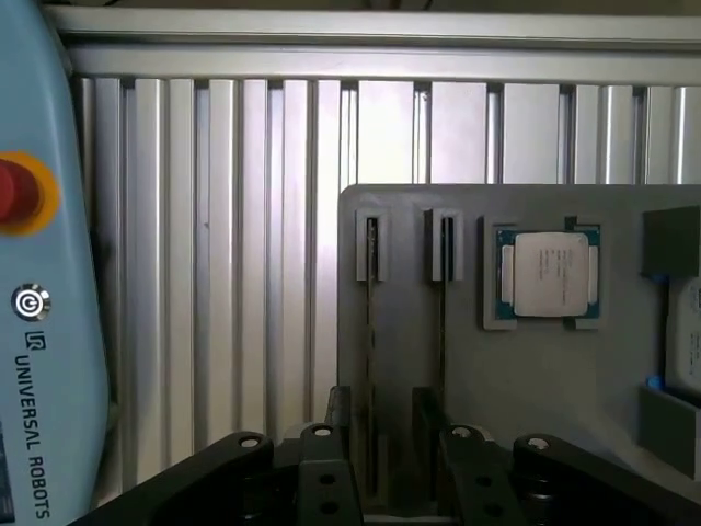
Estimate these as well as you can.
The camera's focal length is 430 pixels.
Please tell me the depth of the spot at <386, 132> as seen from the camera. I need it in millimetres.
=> The camera is 235 mm from the spot at <386, 132>.
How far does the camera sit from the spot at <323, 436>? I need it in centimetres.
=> Its depth is about 10.6 cm.
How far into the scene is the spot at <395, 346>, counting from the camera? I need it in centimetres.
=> I'd say 22.9 cm.
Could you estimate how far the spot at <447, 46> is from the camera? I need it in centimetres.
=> It's 23.9 cm away.
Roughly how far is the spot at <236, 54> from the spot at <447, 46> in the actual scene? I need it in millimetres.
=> It's about 117 mm.
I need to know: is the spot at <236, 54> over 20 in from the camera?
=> No.
